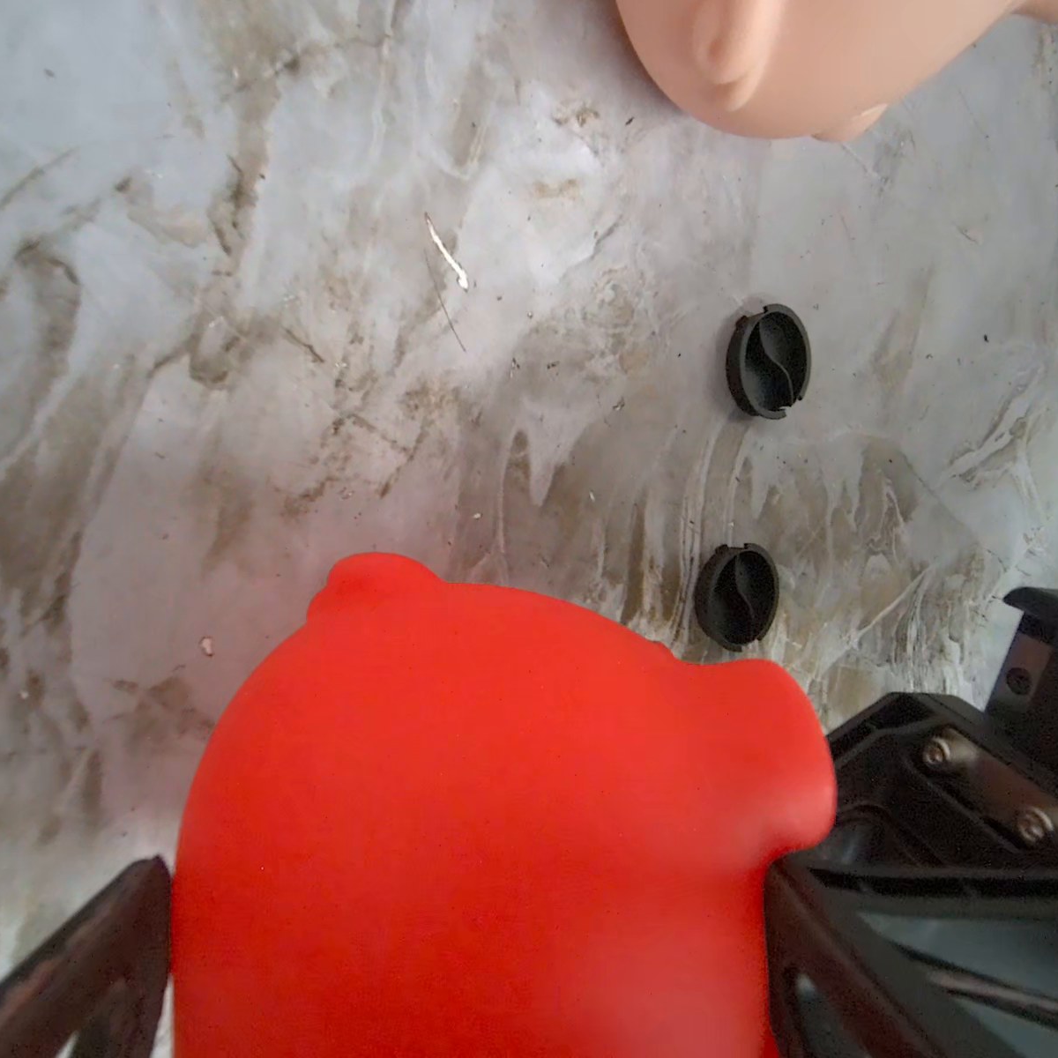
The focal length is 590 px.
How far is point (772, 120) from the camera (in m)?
0.145
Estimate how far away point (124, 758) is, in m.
0.135
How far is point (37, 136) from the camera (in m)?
0.118
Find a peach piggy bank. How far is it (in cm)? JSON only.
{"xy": [496, 809], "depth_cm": 7.8}
